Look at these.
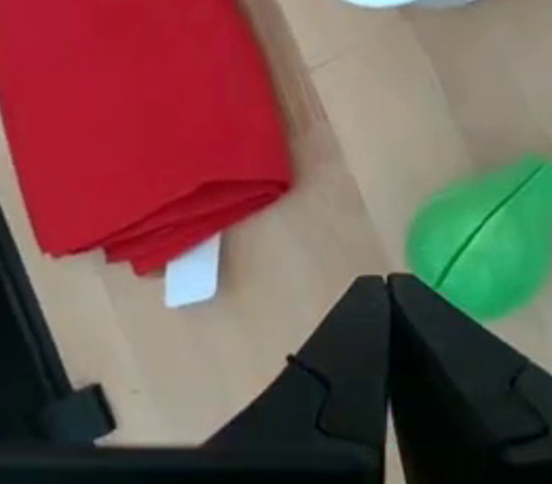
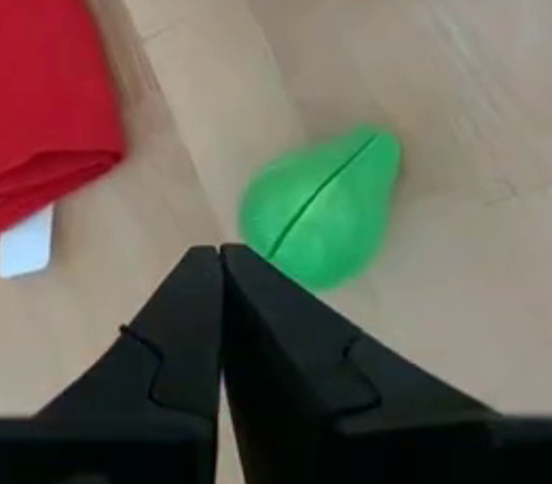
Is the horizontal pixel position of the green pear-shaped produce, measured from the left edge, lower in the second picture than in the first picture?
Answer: yes
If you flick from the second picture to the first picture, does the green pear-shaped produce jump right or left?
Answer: right
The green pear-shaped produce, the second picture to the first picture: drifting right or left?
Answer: right
